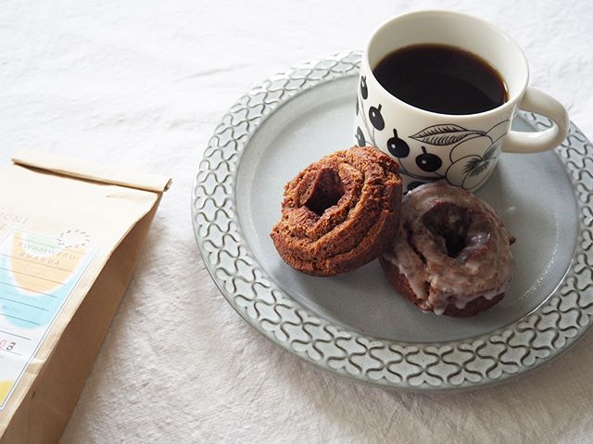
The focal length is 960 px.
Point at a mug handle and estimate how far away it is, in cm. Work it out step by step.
Position in the image: (539, 136)
Edges: (522, 152), (555, 99)
Apparent size = sqrt((555 - 522)^2 + (152 - 99)^2) = 62 px
Actual size: about 3.4 cm
Distance from the camera = focal length * actual size / apparent size = 960 * 3.4 / 62 = 52.6 cm
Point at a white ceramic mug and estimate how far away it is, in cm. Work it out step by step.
Position in the image: (451, 132)
Edges: (359, 82), (566, 133)
Apparent size = sqrt((566 - 359)^2 + (133 - 82)^2) = 213 px
Actual size: about 11.5 cm
Distance from the camera = focal length * actual size / apparent size = 960 * 11.5 / 213 = 51.8 cm
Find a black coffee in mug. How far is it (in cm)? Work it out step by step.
Position in the image: (442, 80)
Edges: (376, 67), (507, 92)
Apparent size = sqrt((507 - 376)^2 + (92 - 67)^2) = 133 px
Actual size: about 7.4 cm
Distance from the camera = focal length * actual size / apparent size = 960 * 7.4 / 133 = 53.4 cm
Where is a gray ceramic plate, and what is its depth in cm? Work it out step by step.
Position in the image: (364, 294)
Edges: (195, 183), (589, 313)
Apparent size = sqrt((589 - 195)^2 + (313 - 183)^2) = 415 px
Actual size: about 22.3 cm
Distance from the camera = focal length * actual size / apparent size = 960 * 22.3 / 415 = 51.6 cm
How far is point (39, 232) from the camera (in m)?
0.528
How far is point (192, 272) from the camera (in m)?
0.544
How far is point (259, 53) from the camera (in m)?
0.657
